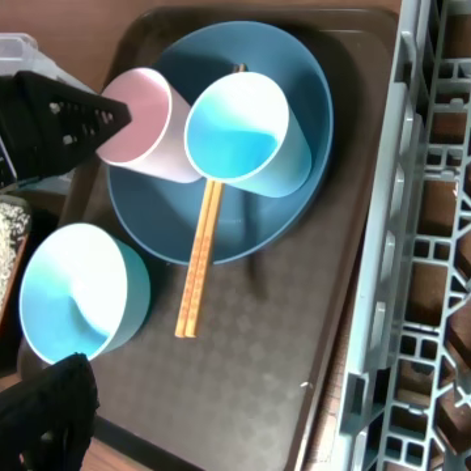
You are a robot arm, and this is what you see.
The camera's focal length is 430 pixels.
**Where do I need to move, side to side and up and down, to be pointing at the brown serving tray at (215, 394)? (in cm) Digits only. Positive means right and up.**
-6.6, -19.1

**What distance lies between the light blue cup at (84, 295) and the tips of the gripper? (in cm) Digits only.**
37.4

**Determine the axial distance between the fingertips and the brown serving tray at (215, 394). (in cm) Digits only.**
18.7

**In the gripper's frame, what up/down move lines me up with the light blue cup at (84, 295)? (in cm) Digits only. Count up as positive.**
-15.2

